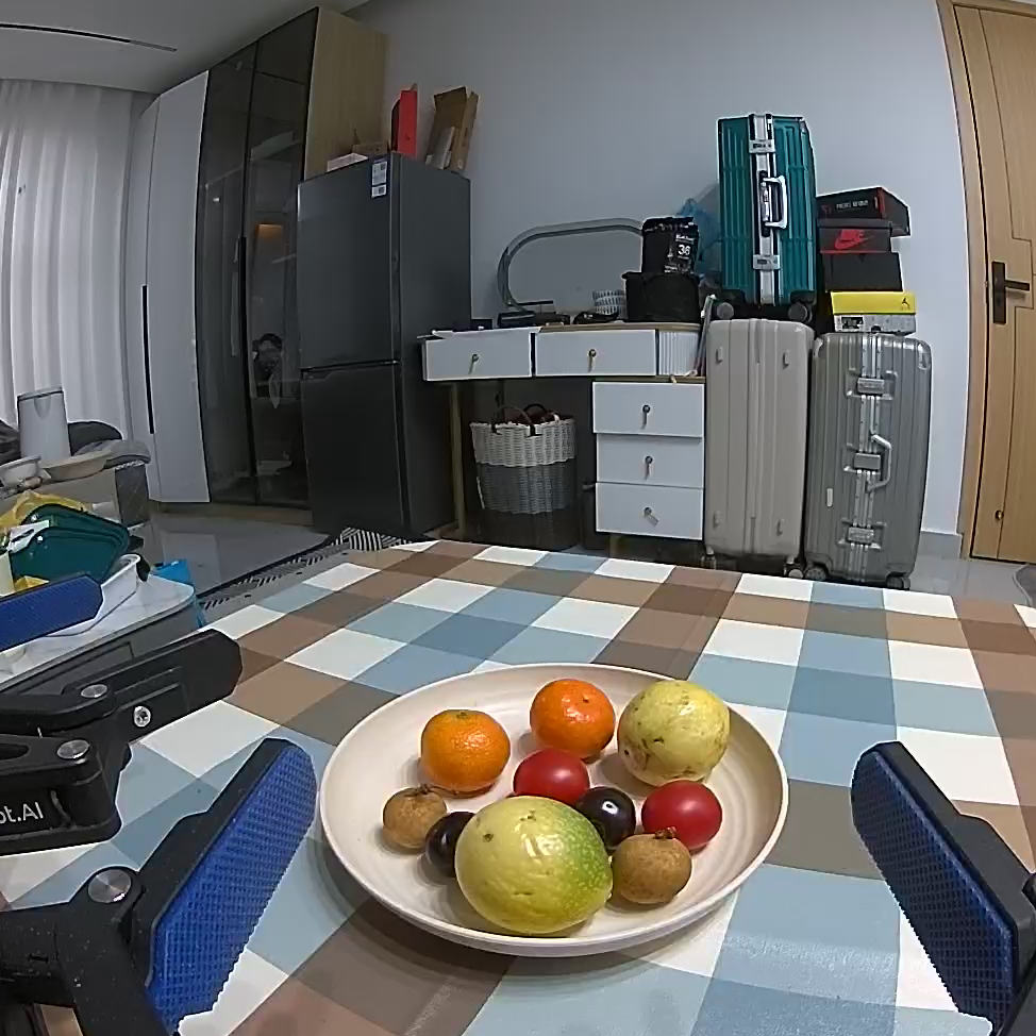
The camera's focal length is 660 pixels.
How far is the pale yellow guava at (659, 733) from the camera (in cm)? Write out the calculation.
Real span ~ 5.4 cm
Edge pixels: (616, 733), (731, 733)
Span in the image = 731 - 616 = 115 px
Distance from the camera = focal length * real span / span in the image = 660 * 5.4 / 115 = 31.0 cm
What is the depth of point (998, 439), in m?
2.55
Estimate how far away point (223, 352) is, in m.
3.24
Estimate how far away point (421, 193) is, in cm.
252.7
